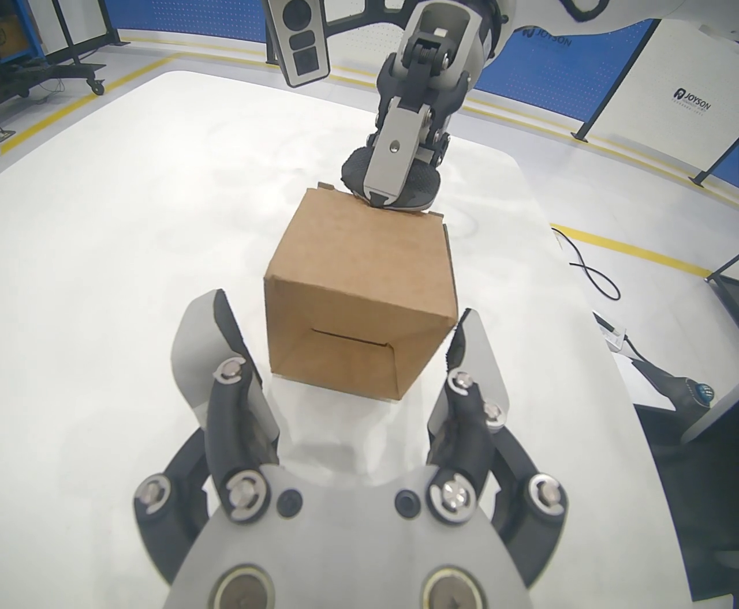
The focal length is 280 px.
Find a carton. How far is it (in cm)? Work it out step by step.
Pixel: (359, 270)
Opposite edges: (266, 270), (457, 322)
Size in pixels = sqrt((457 - 266)^2 + (322 - 270)^2) = 198 px
Physical size: about 7.8 cm
Depth = focal length * physical size / size in pixels = 280 * 7.8 / 198 = 11.0 cm
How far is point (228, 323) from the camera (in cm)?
9.8
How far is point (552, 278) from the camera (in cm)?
28.0
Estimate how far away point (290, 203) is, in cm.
27.0
